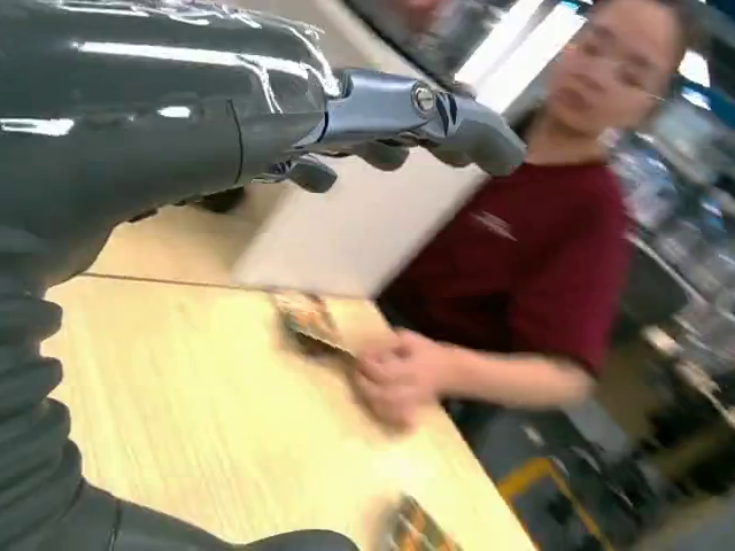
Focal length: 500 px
> How far back from the lens is point (326, 346)?
A. 79 centimetres
B. 45 centimetres
C. 14 centimetres
D. 26 centimetres
B.
> What's the z-distance of point (399, 490) from the camera?
A. 38 centimetres
B. 19 centimetres
A.
> Would you say the card at (309, 320) sits under 90 centimetres away from the camera?
A. No
B. Yes
B.
> Give me the direct distance from point (399, 490) to the card at (309, 320).
A. 32 centimetres
B. 16 centimetres
C. 8 centimetres
B.
